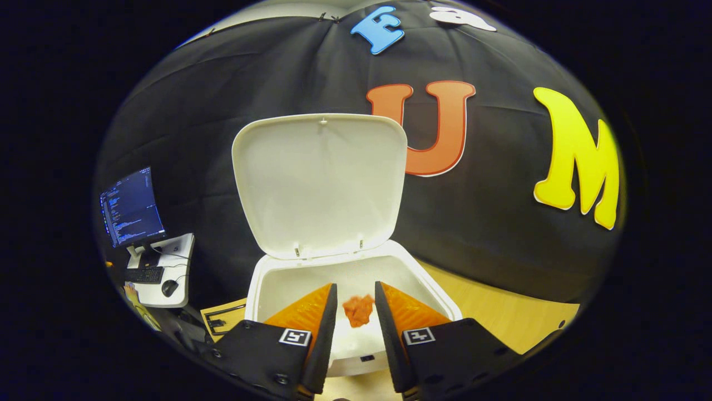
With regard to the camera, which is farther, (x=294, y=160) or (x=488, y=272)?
(x=488, y=272)

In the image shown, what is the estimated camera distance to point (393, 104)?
16.96 inches

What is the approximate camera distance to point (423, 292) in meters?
0.198

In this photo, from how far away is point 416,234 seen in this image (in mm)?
504

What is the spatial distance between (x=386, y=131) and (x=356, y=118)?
1.64 inches

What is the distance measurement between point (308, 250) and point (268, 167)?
0.477 feet

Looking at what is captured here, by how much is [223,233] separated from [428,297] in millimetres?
985

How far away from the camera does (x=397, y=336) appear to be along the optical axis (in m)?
0.069

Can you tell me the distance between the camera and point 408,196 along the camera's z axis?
0.478m

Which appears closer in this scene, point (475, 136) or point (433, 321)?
point (433, 321)

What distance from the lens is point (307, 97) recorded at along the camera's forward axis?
1.723ft

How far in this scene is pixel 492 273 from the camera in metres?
0.381

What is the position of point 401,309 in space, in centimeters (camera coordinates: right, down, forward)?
(2.9, 8.0, 9.9)

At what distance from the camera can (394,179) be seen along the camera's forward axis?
0.756 ft

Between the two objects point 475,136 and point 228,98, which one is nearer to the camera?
point 475,136

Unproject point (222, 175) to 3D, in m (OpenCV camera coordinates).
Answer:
(-0.664, -0.166, 0.678)

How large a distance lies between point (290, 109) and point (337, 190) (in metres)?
0.618

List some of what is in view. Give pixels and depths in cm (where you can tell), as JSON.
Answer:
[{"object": "crumpled paper", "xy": [359, 309]}, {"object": "open garbage bin", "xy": [267, 278], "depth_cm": 21.7}]
